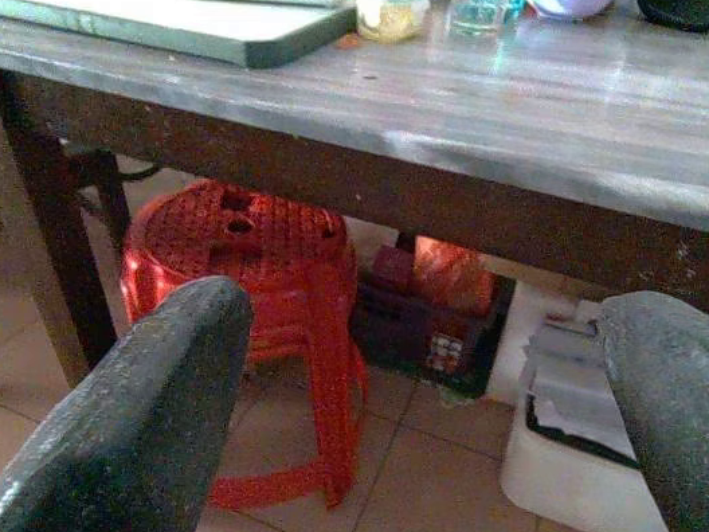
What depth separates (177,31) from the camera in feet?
1.48

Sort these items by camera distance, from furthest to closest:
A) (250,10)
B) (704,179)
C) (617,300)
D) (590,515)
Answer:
(590,515) > (250,10) > (704,179) > (617,300)

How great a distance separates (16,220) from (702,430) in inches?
28.16

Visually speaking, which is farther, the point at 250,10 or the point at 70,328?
the point at 70,328

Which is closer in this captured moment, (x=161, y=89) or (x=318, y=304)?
(x=161, y=89)

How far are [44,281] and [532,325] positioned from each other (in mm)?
723

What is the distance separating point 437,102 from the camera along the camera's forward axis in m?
0.40

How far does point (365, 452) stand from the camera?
0.96 metres

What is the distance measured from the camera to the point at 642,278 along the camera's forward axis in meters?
0.35

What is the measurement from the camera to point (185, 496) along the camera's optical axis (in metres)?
0.07

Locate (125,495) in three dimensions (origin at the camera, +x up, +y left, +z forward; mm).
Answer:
(-25, 25, 60)

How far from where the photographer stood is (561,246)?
36.1 centimetres

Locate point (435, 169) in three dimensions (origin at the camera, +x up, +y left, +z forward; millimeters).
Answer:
(64, -54, 361)

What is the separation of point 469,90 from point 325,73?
116 mm

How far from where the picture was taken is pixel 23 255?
0.67 metres

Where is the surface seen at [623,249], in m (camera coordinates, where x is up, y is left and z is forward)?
(0.011, -0.171, 0.340)

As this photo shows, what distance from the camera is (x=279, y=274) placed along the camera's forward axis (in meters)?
0.65

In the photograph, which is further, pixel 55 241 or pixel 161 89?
pixel 55 241

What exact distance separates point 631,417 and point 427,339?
0.99 m

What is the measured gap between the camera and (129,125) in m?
0.45

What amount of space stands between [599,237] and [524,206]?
0.167 feet

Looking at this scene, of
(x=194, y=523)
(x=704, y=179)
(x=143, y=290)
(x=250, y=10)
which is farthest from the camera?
(x=143, y=290)

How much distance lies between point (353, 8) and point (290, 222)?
0.925 ft
